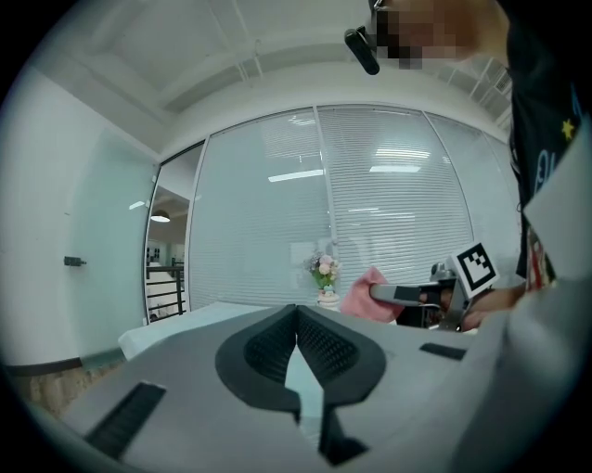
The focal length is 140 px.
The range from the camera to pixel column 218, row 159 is 1061 mm.
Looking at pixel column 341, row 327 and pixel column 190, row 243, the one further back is pixel column 190, row 243.
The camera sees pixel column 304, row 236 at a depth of 826 mm.
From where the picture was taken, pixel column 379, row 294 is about 188 mm away.
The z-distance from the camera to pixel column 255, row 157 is 987 mm.
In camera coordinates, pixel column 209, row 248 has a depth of 933 mm.
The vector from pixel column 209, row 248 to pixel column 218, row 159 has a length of 780 mm.
